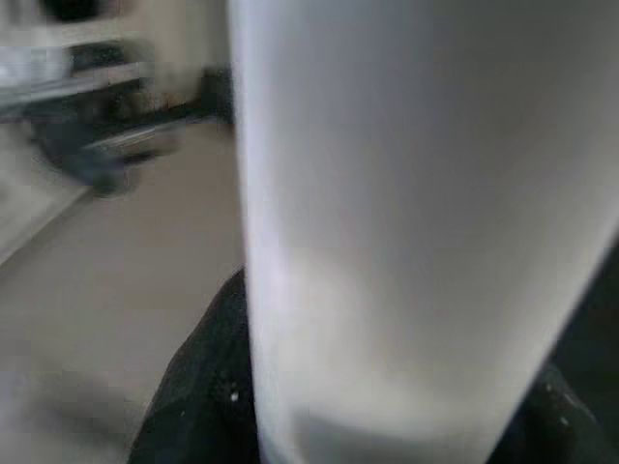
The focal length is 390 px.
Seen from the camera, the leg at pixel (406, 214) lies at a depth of 1.8 inches.
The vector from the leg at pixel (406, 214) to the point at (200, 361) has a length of 1.6 inches.
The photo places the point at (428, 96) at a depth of 1.6 inches.
